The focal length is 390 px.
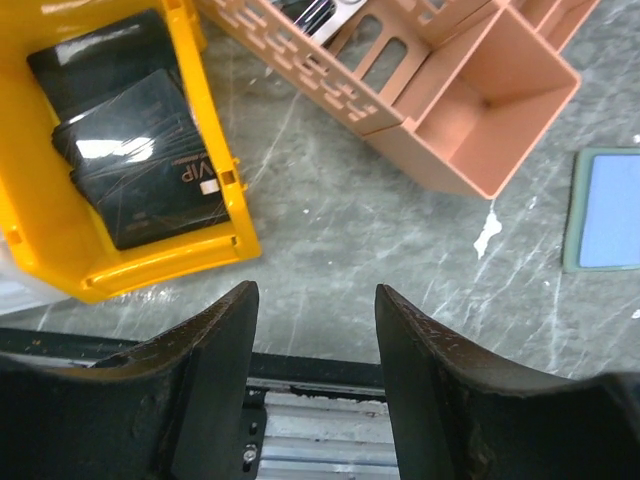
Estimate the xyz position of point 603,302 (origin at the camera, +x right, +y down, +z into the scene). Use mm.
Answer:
(258, 54, 351)

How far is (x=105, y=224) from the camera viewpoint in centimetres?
26.3

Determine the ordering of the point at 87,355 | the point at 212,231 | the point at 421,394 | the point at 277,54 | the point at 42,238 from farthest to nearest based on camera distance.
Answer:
the point at 87,355 > the point at 212,231 > the point at 277,54 > the point at 42,238 > the point at 421,394

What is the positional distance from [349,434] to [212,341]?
287 mm

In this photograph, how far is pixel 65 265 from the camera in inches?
8.82

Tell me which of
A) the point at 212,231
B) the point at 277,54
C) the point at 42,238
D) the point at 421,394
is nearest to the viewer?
the point at 421,394

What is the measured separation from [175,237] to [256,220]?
58 mm

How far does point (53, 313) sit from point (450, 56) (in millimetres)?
321

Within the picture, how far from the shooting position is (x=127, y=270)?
0.799 ft

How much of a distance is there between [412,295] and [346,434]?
13.4 centimetres

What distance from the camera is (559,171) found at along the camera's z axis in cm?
32.0

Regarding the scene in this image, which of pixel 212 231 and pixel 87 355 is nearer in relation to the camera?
pixel 212 231

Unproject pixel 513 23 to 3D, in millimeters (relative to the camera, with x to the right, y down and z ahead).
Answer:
(104, -118, 208)

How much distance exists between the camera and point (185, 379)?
0.258 feet

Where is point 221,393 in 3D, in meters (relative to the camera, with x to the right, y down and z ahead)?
(-0.026, 0.040, 0.102)

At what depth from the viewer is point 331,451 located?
1.109ft

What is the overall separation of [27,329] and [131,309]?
0.075 m

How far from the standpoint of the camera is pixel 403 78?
28.3cm

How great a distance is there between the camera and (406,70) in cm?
28.2

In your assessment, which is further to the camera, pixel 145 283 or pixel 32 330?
pixel 32 330

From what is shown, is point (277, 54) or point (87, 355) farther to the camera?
point (87, 355)

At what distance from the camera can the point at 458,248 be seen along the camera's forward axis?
0.320 meters

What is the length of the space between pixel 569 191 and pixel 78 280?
0.373 m
